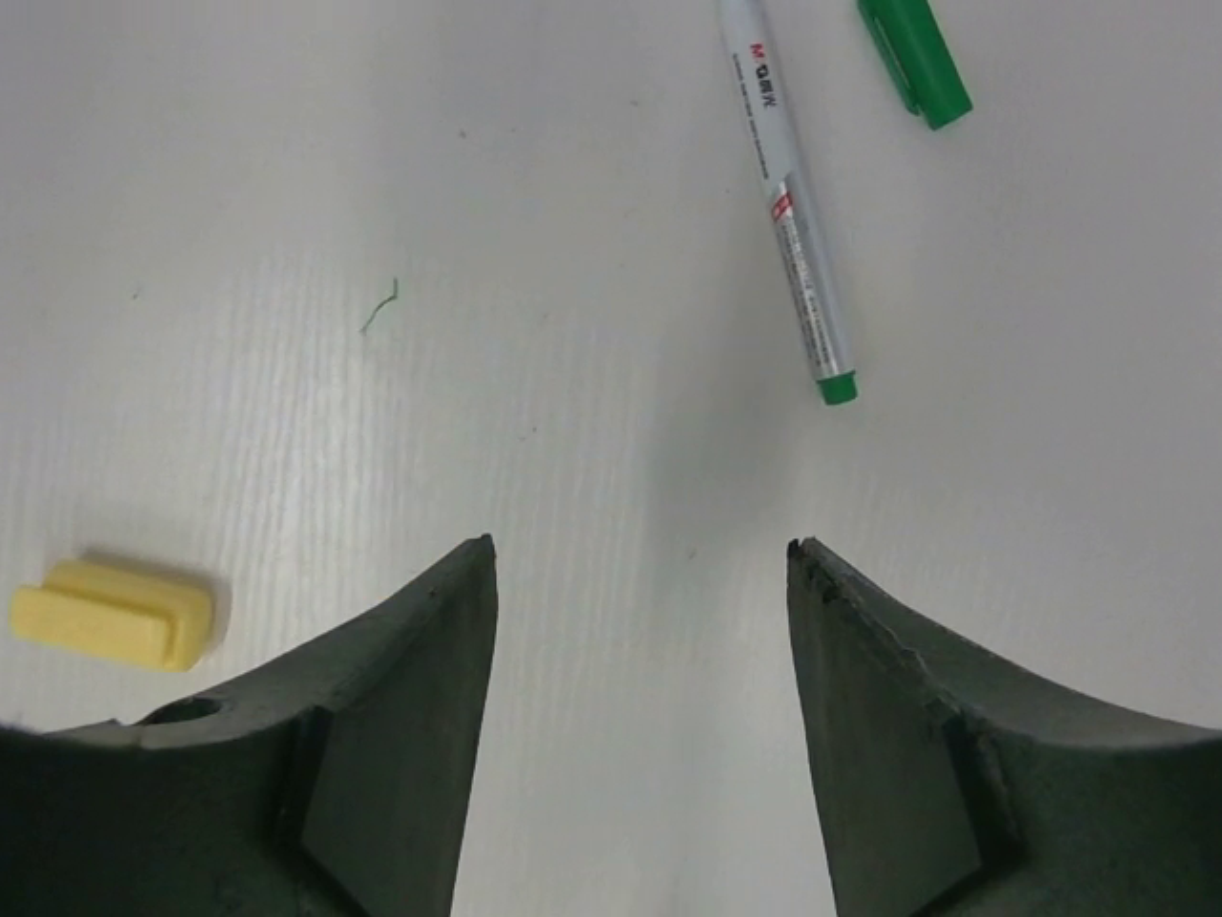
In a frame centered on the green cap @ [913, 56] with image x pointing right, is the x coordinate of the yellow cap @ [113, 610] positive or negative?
Negative
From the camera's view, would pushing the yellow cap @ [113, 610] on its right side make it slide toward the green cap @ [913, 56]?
No
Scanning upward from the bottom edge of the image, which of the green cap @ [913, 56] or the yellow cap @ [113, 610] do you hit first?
The yellow cap
